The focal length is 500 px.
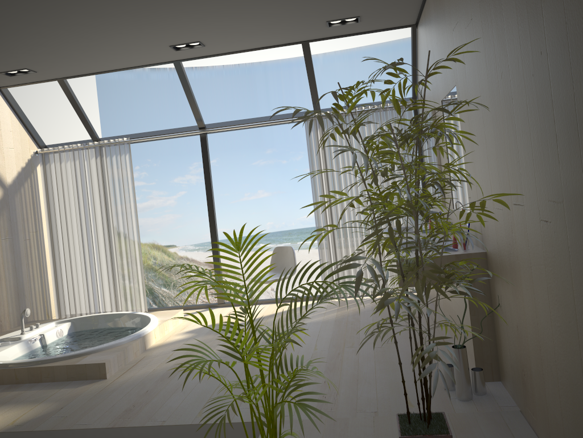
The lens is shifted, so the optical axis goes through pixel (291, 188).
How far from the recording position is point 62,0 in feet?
11.6

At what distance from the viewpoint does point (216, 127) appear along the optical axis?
590 centimetres

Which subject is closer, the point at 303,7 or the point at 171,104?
the point at 303,7

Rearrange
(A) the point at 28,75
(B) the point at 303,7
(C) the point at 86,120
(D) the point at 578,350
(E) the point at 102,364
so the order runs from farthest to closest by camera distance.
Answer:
(C) the point at 86,120
(A) the point at 28,75
(B) the point at 303,7
(E) the point at 102,364
(D) the point at 578,350

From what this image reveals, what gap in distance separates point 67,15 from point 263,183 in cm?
1246

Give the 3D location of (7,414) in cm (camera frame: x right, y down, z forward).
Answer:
(-187, 148, 332)

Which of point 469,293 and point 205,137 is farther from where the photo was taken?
point 205,137

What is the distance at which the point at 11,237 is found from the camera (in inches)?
219

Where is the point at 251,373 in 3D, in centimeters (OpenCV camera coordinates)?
(-29, 131, 358)

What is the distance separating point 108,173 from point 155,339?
224 cm

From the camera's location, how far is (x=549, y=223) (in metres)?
1.90

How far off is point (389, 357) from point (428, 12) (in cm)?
276

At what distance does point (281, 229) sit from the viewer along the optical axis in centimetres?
1616

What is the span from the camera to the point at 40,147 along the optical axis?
6.20m

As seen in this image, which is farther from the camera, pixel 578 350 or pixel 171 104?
pixel 171 104

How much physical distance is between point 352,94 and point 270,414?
131 centimetres

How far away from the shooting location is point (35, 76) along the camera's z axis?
533cm

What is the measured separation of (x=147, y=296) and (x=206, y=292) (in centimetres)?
1364

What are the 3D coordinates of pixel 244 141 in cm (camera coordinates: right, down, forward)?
(-151, -151, 1617)

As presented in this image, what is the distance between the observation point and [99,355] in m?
4.02

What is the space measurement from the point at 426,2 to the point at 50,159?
4623mm

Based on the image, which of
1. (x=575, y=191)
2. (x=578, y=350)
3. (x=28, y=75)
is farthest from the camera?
(x=28, y=75)

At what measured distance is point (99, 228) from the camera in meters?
6.03
